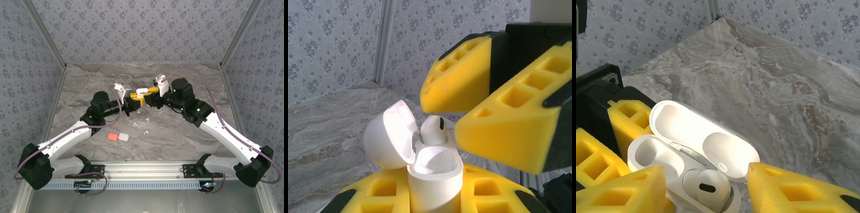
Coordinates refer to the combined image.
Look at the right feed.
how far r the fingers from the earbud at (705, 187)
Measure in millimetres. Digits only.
9
